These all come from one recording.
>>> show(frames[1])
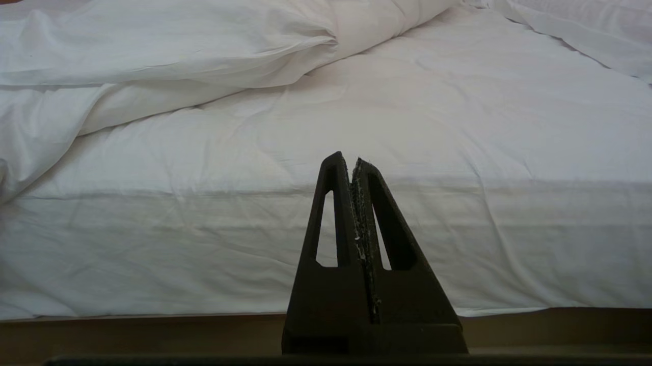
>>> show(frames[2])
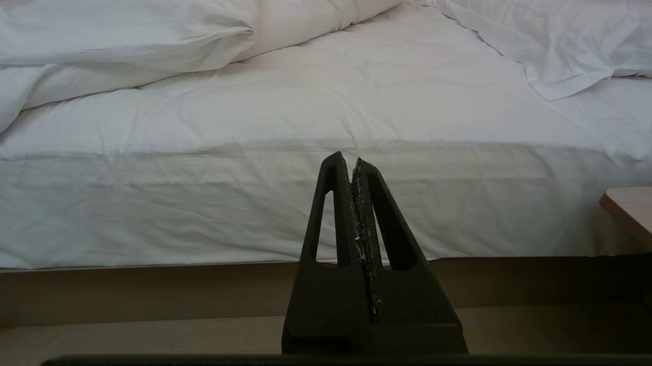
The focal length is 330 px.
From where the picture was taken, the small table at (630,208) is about 43.3cm away.
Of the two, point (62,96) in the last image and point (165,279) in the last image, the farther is point (165,279) in the last image.
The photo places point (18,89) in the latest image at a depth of 46.3cm.
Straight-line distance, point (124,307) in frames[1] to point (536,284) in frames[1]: 57.7cm.
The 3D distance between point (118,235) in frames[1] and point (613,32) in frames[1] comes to 86.9cm.
